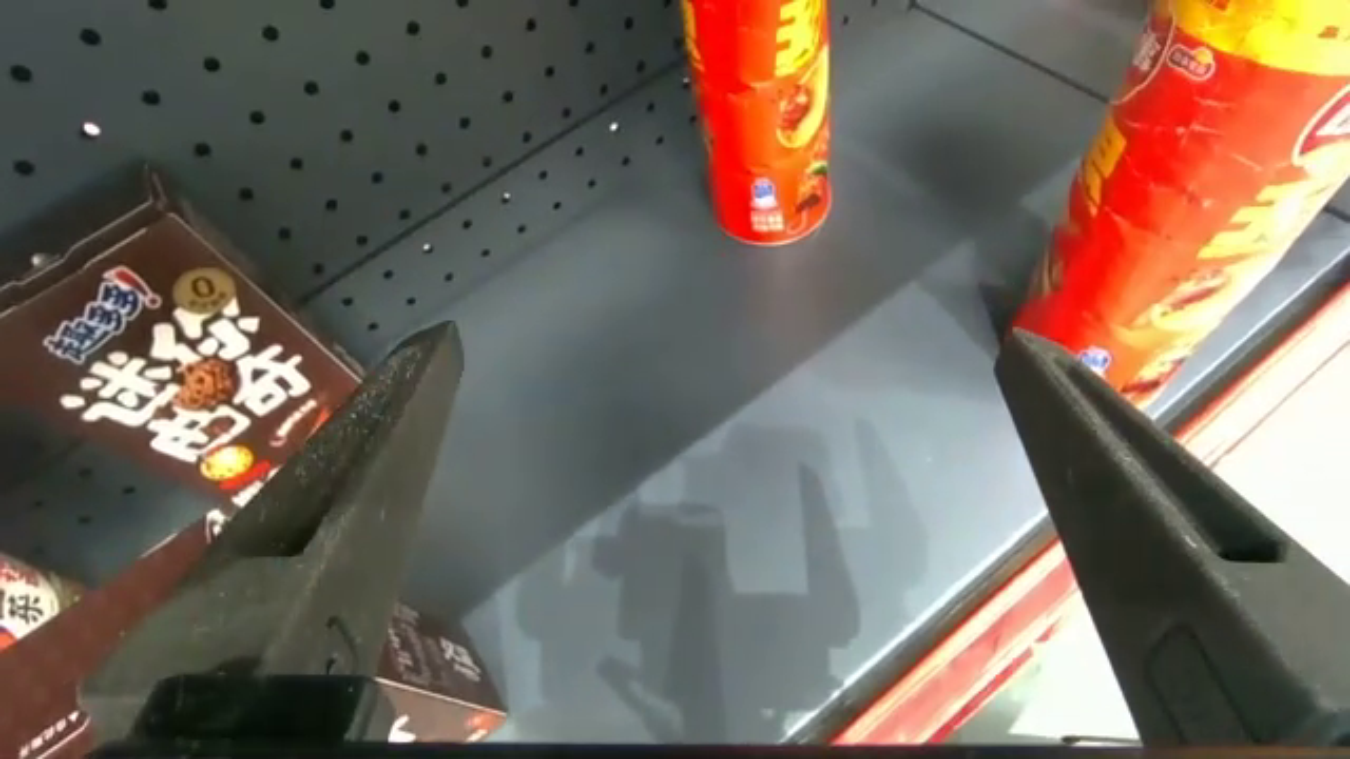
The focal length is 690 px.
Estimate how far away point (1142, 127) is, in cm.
19.7
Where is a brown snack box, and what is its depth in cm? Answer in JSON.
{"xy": [161, 359], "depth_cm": 27.3}
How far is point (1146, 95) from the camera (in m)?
0.19
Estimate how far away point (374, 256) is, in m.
0.36
